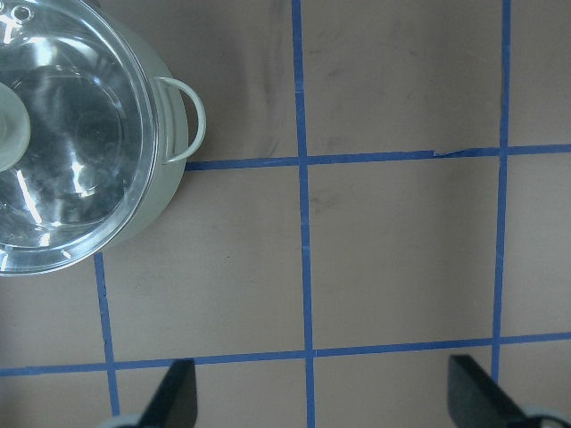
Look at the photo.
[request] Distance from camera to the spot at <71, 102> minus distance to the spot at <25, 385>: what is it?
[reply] Around -3.4 inches.
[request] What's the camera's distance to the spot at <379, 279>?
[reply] Around 19.8 inches.
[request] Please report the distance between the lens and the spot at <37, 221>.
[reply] Around 15.9 inches.
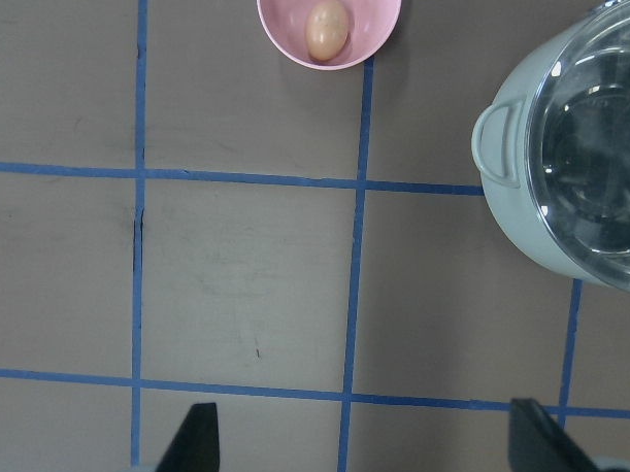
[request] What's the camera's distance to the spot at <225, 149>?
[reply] Around 20.3 inches.
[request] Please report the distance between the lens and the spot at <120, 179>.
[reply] Around 20.7 inches.
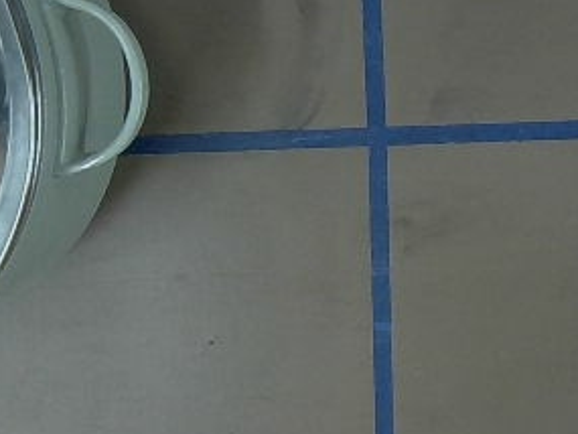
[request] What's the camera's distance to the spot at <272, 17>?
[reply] Around 18.9 inches.
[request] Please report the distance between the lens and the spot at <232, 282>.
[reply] Around 20.2 inches.
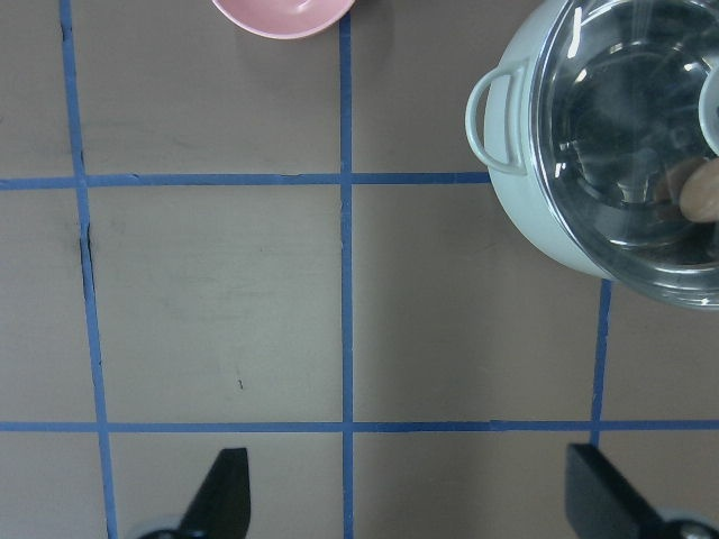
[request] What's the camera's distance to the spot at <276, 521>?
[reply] Around 20.5 inches.
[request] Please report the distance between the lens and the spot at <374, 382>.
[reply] Around 19.6 inches.
